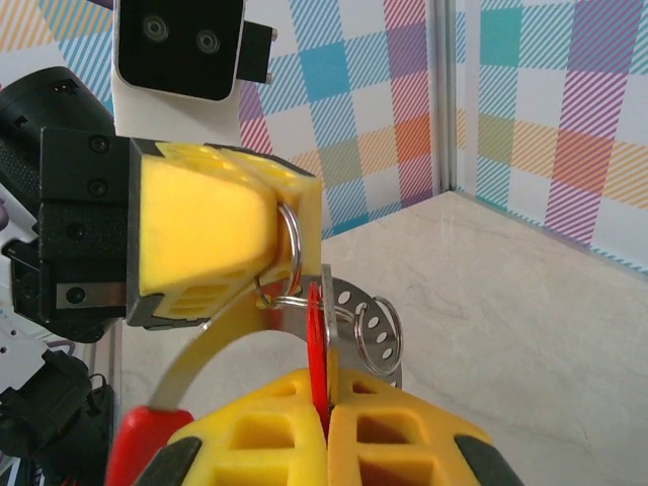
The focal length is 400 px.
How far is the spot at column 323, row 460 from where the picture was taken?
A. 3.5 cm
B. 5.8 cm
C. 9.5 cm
B. 5.8 cm
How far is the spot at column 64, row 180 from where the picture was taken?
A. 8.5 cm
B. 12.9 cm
B. 12.9 cm
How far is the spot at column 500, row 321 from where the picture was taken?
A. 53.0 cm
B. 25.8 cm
A. 53.0 cm
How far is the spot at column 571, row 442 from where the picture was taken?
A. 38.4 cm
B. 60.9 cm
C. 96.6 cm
A. 38.4 cm
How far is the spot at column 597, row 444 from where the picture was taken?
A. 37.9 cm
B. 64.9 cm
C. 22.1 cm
A. 37.9 cm
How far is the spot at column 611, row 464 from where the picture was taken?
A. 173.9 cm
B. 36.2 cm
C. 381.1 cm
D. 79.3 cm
B. 36.2 cm
